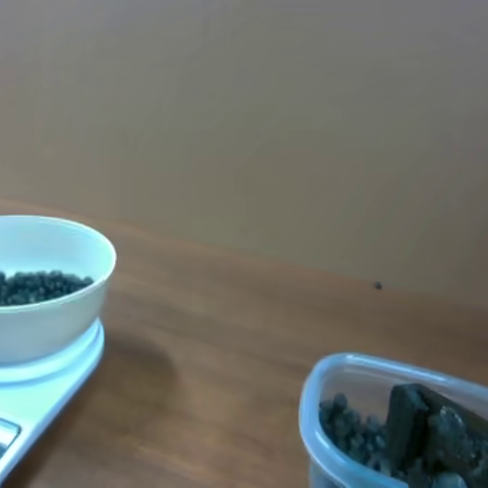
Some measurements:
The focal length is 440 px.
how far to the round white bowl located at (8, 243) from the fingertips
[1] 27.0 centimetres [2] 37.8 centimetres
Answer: 2
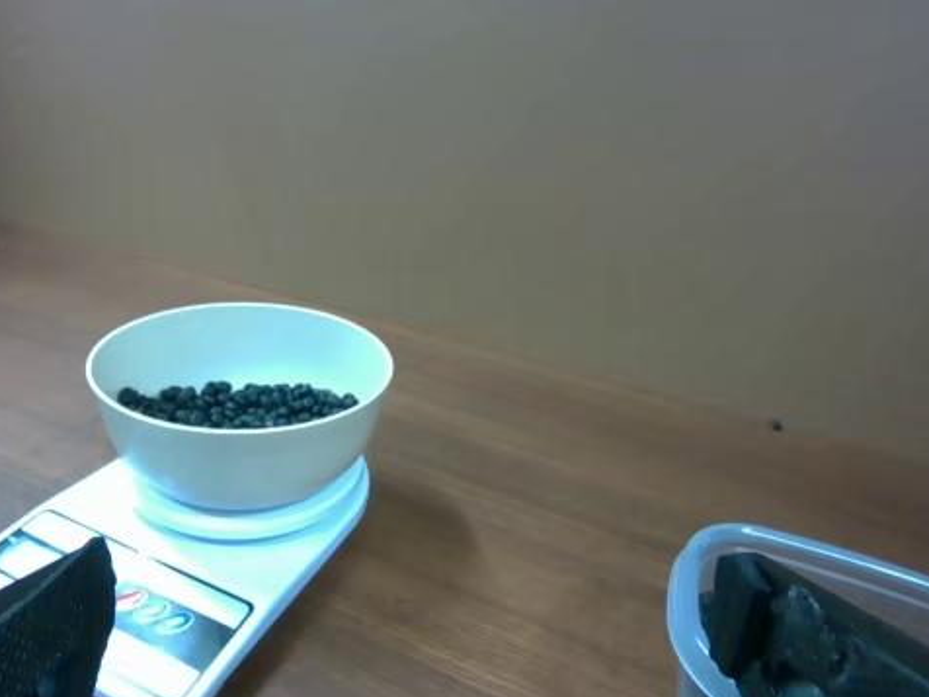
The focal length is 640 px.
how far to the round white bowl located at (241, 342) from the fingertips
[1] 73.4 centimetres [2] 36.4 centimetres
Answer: 2
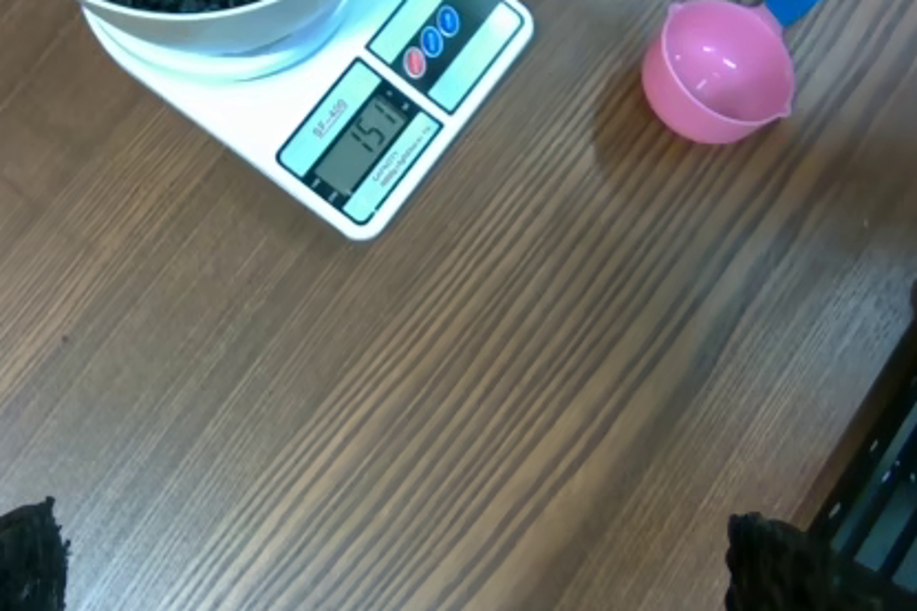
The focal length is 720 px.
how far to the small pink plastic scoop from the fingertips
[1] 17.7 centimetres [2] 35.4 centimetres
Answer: 2
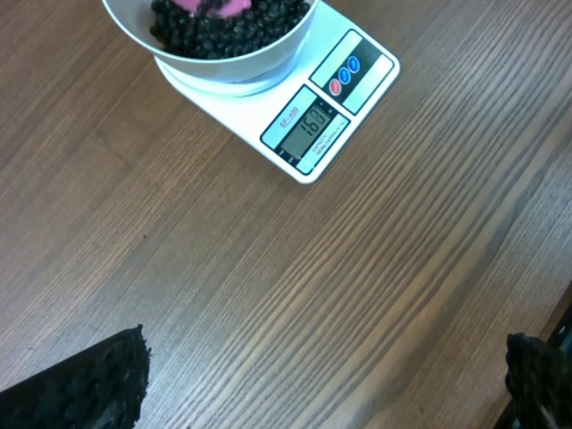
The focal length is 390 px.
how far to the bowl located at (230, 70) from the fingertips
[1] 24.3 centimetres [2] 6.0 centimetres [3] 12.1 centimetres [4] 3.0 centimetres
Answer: 1
